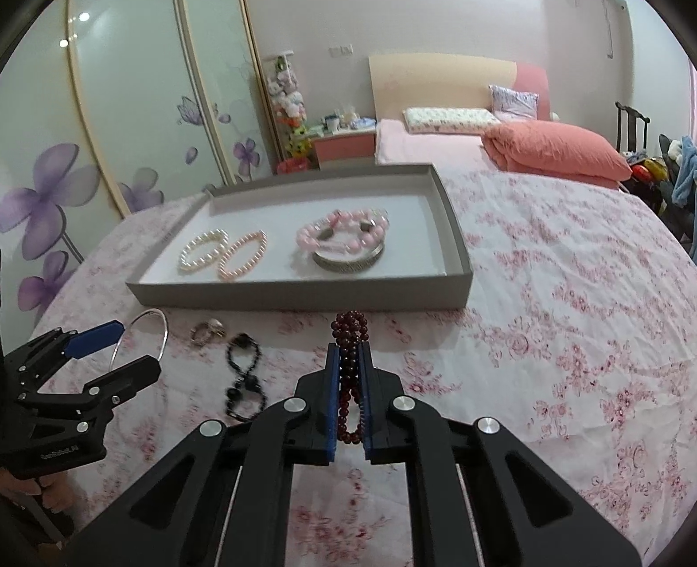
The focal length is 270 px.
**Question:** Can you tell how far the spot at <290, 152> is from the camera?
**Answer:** 199 cm

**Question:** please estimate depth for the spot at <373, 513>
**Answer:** 10 cm

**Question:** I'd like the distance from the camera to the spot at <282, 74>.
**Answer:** 154 cm

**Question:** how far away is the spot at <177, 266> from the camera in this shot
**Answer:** 28 cm

